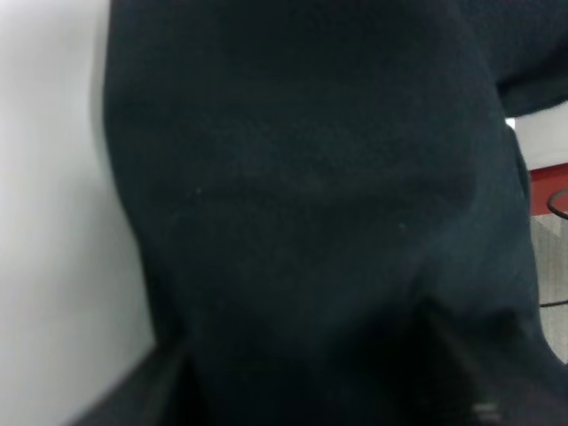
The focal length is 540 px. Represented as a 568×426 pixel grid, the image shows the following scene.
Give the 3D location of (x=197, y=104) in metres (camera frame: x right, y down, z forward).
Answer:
(-0.020, -0.024, 0.117)

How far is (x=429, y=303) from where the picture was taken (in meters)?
0.117

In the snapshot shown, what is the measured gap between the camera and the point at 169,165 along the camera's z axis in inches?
4.62

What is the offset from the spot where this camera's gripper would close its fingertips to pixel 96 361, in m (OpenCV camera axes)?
(-0.049, 0.005, 0.006)

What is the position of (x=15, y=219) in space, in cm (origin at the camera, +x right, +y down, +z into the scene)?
(-6.2, 0.1, 12.3)

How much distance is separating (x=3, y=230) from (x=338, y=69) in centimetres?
8.3

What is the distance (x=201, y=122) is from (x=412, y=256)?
0.053 m

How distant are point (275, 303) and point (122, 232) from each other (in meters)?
0.046

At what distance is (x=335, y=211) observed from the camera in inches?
4.35

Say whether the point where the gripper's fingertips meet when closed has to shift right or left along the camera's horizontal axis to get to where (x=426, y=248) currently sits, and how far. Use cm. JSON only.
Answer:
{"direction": "right", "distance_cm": 2.5}

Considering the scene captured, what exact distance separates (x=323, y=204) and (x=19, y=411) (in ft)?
0.264

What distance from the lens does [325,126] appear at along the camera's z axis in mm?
115

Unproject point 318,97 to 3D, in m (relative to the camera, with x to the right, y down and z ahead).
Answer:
(0.006, -0.026, 0.116)

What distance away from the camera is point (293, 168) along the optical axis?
11.2 centimetres

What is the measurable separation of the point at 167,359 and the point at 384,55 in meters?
0.078

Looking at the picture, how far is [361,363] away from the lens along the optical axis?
11.2 cm

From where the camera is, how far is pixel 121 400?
3.38 inches

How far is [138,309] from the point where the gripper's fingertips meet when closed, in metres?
0.041

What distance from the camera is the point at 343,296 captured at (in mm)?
108

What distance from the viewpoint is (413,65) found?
119 millimetres
